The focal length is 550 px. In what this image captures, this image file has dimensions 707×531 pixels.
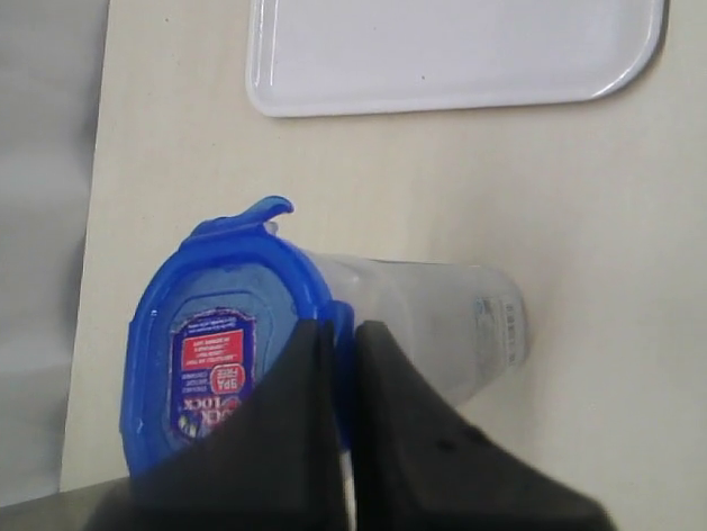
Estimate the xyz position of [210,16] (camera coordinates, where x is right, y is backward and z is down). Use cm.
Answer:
(-11.1, -42.4, -19.3)

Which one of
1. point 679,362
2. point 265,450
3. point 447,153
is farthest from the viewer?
point 447,153

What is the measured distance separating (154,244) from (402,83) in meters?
0.26

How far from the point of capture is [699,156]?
0.776ft

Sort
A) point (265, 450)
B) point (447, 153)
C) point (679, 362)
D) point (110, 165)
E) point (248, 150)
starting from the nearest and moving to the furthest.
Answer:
1. point (265, 450)
2. point (679, 362)
3. point (447, 153)
4. point (248, 150)
5. point (110, 165)

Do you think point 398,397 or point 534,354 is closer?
point 398,397

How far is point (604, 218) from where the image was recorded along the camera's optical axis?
0.852 ft

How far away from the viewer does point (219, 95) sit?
1.374ft

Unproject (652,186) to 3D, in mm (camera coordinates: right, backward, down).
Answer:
(133, -248, -35)

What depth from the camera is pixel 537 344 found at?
27.9cm

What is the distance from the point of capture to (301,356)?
101 millimetres

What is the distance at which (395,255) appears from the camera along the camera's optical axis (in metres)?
0.33

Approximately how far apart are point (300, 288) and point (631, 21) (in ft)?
0.70

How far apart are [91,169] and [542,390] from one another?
0.45 meters

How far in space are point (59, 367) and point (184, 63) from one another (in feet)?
1.03

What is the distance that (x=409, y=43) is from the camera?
0.32 m

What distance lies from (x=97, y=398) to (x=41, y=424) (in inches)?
2.60

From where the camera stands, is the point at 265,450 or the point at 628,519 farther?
the point at 628,519

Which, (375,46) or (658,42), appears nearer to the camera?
(658,42)

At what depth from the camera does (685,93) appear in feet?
0.79

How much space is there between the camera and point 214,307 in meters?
0.15

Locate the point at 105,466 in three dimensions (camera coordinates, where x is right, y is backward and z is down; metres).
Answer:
(-0.226, -0.516, 0.182)
